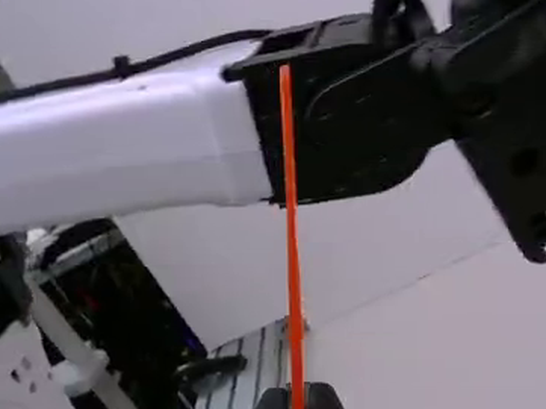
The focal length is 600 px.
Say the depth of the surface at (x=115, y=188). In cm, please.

approx. 24.3 cm

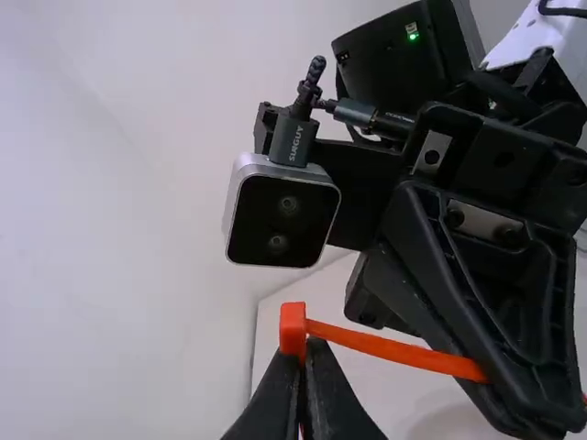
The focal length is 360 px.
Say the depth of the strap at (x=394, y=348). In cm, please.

approx. 8.7 cm

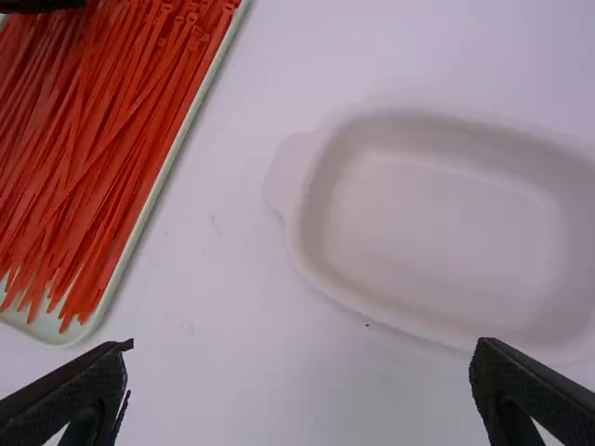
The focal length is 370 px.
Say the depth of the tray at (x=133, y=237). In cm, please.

approx. 28.9 cm

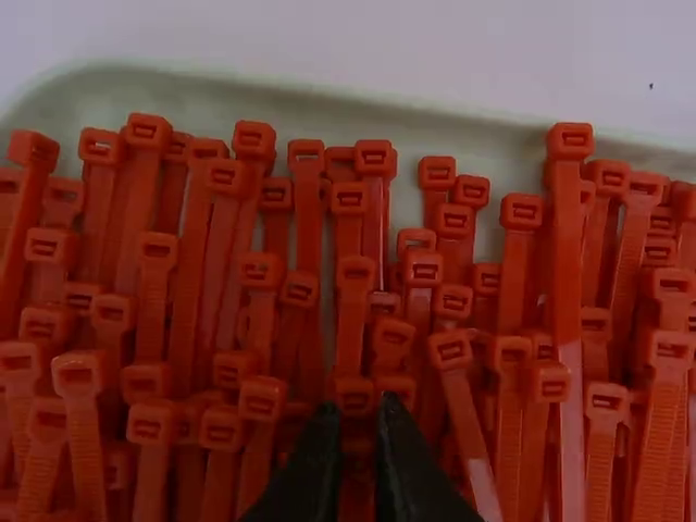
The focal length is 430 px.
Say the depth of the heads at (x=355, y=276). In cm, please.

approx. 10.1 cm

